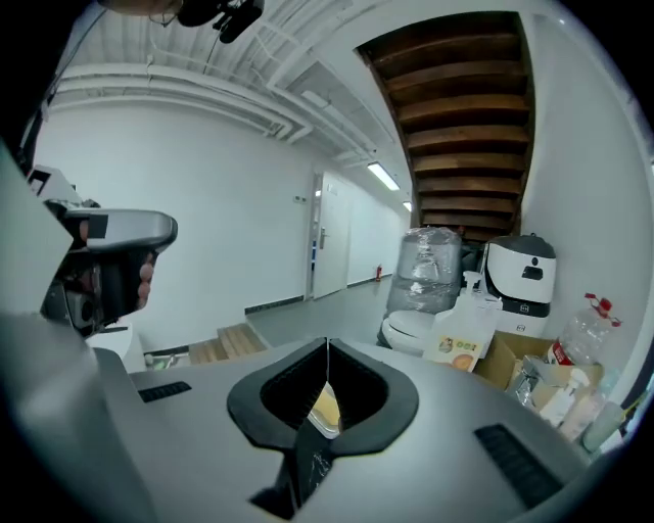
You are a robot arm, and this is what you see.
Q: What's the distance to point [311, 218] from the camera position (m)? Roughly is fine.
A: It's about 2.21m away.
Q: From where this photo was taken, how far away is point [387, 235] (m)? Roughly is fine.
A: It's about 4.18m away.
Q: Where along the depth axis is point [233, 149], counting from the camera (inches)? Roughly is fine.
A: It's 51in away.
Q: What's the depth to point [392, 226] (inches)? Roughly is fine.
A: 173in, roughly.
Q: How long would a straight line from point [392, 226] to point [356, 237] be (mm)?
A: Best guess: 2005mm.
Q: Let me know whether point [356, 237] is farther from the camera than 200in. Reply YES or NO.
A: NO
